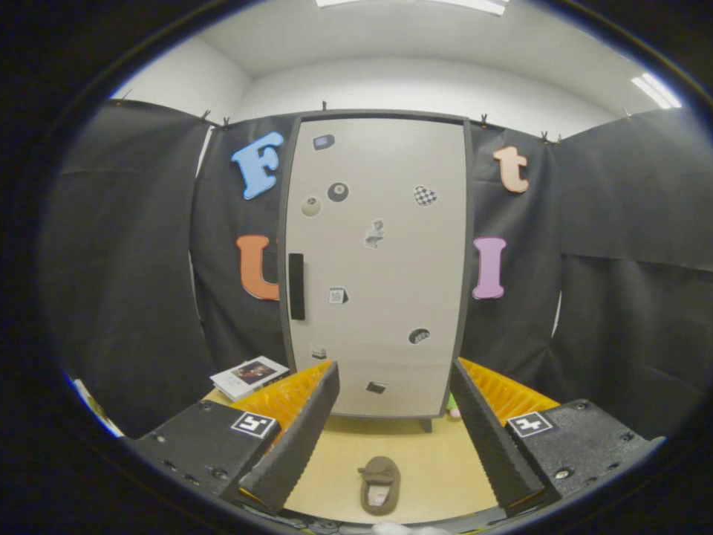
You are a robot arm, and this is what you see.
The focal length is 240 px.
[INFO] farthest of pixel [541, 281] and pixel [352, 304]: pixel [541, 281]
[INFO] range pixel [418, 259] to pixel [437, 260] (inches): 1.5
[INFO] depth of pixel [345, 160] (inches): 18.0
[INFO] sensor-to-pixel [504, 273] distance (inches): 39.5
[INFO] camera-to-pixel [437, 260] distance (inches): 18.2
